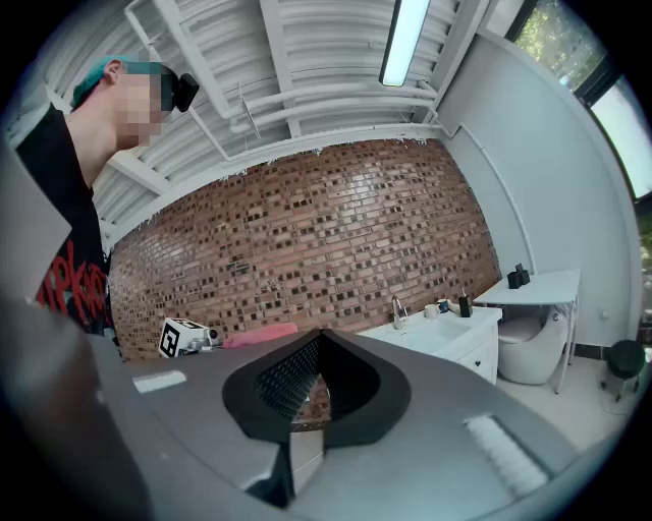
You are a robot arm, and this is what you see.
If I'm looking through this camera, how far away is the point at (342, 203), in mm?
approximately 1216 mm
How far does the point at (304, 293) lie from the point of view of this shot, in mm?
approximately 1108 mm
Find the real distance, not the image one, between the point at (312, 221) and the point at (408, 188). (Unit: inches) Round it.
approximately 36 in
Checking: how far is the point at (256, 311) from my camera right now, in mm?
approximately 1094 mm
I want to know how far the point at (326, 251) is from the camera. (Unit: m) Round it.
approximately 1.15 m
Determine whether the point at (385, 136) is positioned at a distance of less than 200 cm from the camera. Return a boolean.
true
